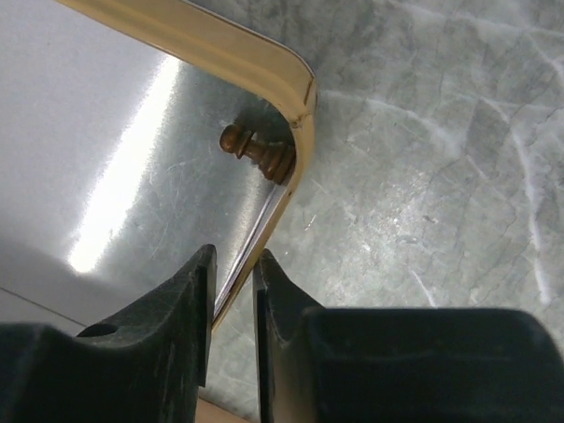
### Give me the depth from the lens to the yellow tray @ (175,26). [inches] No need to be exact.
4 inches.

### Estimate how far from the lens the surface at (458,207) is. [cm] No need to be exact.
17 centimeters.

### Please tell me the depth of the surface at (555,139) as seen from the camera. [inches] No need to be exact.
6 inches.

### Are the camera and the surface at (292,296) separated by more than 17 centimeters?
No.

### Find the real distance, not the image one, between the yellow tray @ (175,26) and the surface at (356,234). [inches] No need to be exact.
5 inches.

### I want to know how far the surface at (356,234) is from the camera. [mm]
177 millimeters.

